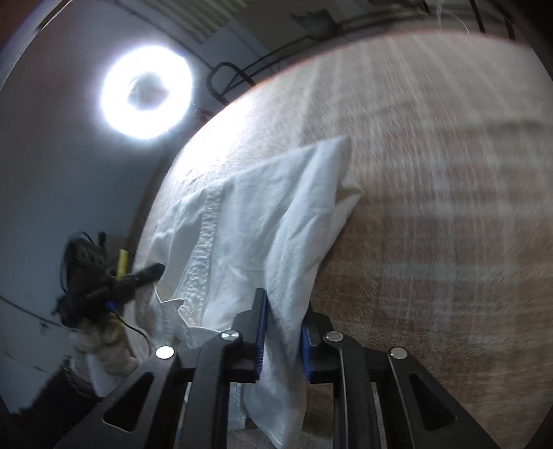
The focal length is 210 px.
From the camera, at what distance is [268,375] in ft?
0.341

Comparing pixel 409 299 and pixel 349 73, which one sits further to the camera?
pixel 349 73

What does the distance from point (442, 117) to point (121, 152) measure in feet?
9.220

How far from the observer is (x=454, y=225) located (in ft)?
0.305

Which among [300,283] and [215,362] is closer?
[215,362]

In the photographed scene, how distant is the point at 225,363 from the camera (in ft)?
0.214

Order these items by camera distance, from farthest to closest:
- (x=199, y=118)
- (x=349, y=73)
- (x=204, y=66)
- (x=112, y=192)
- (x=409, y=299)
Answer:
(x=112, y=192)
(x=204, y=66)
(x=199, y=118)
(x=349, y=73)
(x=409, y=299)

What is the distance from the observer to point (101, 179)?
69.91 inches

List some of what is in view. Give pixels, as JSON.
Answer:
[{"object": "ring lamp", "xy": [147, 93]}]

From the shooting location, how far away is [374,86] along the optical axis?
0.535ft

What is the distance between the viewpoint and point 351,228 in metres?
0.141

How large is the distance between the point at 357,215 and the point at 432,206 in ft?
0.175

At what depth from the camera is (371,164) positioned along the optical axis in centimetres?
14.3

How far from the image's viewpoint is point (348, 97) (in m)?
0.185

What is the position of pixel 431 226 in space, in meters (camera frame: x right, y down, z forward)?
(0.091, -0.008, 0.102)

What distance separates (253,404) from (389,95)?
275mm

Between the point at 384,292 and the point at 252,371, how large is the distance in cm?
8.5

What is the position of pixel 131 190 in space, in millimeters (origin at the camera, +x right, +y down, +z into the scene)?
(-1764, -600, 2103)
